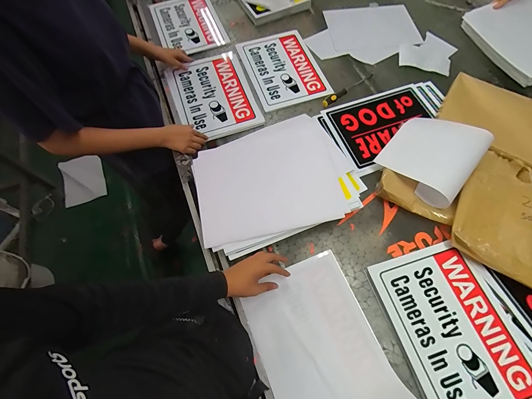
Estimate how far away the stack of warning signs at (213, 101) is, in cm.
88.3
